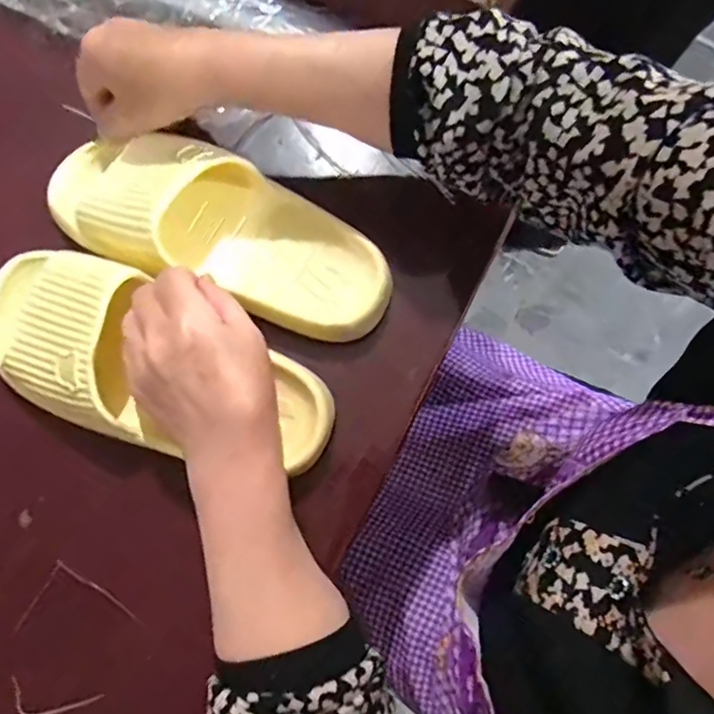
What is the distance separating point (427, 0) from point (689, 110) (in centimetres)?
22.8

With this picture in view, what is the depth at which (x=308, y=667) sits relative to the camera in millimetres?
301

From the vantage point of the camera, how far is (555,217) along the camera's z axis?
1.158ft

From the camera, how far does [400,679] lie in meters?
0.539

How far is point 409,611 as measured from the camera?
0.564 metres

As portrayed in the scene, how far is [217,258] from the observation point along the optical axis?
0.411m

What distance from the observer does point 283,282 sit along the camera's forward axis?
40.2 centimetres

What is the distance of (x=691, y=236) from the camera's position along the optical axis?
265 mm

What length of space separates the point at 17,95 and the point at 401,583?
56.3cm

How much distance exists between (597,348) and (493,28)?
3.435ft

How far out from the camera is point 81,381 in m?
0.342

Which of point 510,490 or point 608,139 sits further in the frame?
point 510,490

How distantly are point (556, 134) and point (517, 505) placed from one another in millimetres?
309

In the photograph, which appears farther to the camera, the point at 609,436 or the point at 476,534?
the point at 476,534

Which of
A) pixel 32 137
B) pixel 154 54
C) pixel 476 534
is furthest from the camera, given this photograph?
pixel 476 534

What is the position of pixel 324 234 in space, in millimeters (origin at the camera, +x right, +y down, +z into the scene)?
(-24, -89, 411)

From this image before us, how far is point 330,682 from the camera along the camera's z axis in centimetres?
29.1

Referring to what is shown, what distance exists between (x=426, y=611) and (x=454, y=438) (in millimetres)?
180

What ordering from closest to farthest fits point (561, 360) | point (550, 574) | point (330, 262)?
point (550, 574) → point (330, 262) → point (561, 360)

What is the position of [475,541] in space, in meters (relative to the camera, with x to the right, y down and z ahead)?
(0.109, 0.170, 0.519)

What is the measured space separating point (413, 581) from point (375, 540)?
0.057 meters

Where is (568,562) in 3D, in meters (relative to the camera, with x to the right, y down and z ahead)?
(0.105, 0.102, 0.278)

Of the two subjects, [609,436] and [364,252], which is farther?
[364,252]
